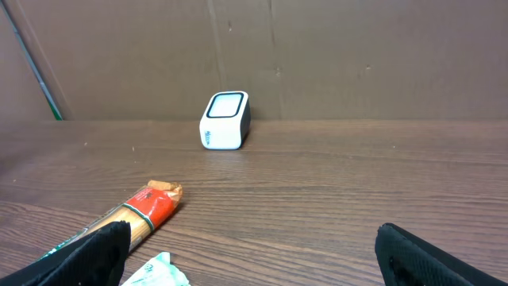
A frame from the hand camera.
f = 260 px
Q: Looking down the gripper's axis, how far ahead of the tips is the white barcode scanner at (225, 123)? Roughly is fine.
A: roughly 42 cm
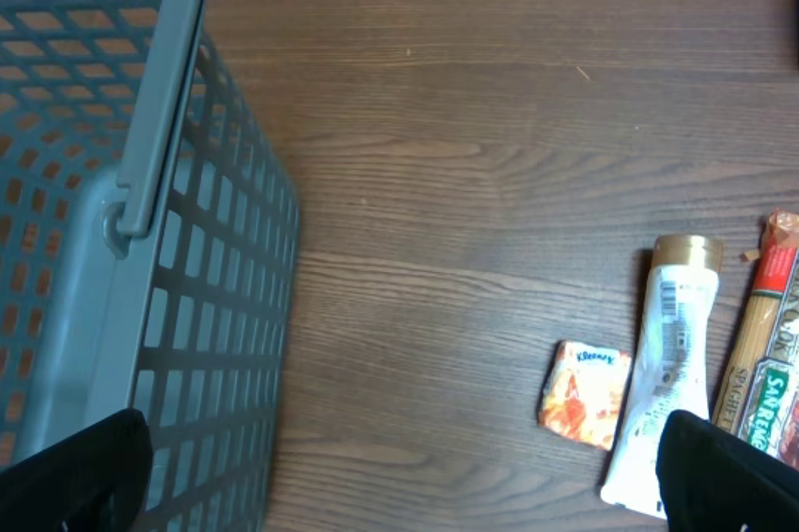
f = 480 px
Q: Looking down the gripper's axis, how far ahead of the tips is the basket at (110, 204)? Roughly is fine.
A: roughly 34 cm
